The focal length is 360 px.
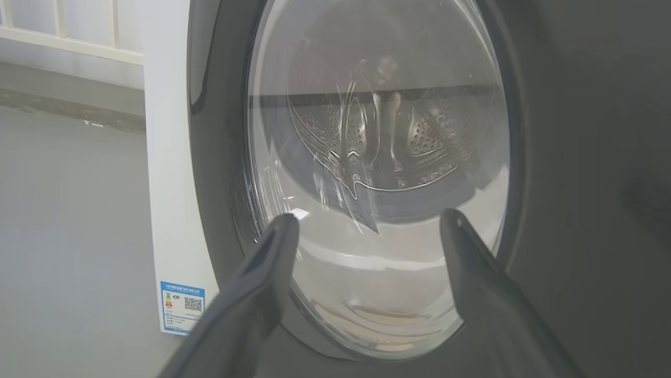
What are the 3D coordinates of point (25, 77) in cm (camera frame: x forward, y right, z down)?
(119.0, -99.2, -35.6)

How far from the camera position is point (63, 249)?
2.544 feet

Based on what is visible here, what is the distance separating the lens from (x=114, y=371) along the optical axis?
1.898ft

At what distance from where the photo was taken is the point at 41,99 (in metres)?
1.14

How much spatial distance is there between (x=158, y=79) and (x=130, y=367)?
442 mm

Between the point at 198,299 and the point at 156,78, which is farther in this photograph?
the point at 198,299

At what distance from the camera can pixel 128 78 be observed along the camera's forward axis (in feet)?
4.09

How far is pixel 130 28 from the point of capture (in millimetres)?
1100

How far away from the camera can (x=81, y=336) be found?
0.62m

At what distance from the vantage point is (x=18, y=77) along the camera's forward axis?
119.2 cm

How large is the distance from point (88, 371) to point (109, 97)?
3.009ft

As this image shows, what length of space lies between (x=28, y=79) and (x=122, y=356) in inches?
41.87

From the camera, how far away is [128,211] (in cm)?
90.7

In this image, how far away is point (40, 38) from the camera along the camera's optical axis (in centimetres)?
113.6

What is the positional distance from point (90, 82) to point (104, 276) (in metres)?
0.83

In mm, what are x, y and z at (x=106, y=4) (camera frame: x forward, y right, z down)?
(1066, -677, -543)

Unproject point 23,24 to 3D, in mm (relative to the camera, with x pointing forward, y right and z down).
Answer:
(1099, -940, -495)

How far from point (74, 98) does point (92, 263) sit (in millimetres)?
671

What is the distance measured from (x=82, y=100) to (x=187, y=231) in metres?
0.93
